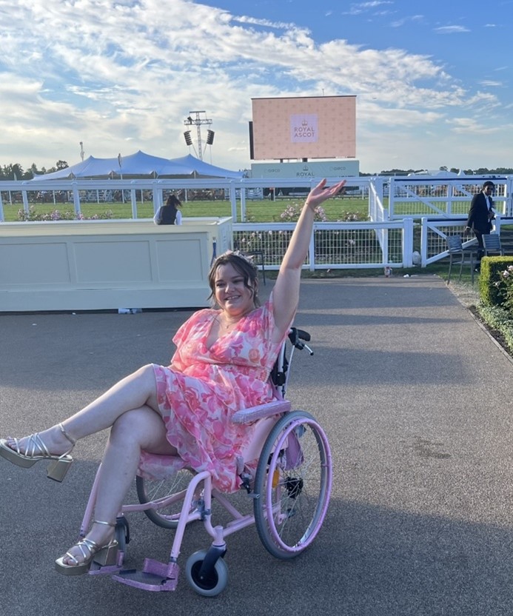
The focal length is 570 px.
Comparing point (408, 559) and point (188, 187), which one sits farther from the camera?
point (188, 187)

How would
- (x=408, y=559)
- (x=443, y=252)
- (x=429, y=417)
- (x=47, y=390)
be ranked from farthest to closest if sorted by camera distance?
1. (x=443, y=252)
2. (x=47, y=390)
3. (x=429, y=417)
4. (x=408, y=559)

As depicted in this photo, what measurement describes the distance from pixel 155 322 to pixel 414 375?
12.4 ft

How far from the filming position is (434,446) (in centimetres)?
374

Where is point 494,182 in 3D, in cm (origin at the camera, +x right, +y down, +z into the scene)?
(698, -367, 1666)

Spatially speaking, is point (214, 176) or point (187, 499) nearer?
point (187, 499)

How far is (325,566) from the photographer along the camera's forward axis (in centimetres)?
261

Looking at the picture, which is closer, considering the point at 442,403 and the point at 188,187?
the point at 442,403

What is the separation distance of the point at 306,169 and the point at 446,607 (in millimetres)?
42766

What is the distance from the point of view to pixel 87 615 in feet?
7.59

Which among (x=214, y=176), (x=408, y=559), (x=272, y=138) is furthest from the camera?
(x=272, y=138)

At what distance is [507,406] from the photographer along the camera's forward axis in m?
4.38

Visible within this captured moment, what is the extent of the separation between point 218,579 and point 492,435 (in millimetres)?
2311

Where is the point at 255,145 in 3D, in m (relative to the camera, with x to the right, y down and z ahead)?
(-0.12, -12.74, 44.59)

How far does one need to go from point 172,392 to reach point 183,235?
19.4 feet

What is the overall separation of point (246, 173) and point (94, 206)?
34.7ft

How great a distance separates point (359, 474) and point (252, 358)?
124 centimetres

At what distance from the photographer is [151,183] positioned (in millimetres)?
13930

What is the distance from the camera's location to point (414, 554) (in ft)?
8.71

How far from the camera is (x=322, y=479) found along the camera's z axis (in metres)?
2.87

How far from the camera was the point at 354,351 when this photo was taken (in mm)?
6090

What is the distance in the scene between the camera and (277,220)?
1708 centimetres

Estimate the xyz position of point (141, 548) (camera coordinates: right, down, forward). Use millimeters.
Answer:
(-559, 1169, 2770)
